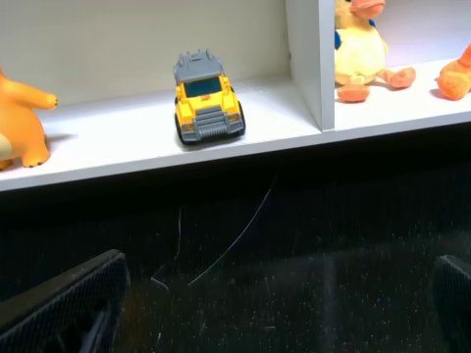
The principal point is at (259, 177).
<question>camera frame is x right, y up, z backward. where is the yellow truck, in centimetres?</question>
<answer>(-4.5, 6.1, -28.4)</answer>
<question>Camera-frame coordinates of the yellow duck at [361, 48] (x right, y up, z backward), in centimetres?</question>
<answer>(10.9, 13.8, -33.9)</answer>
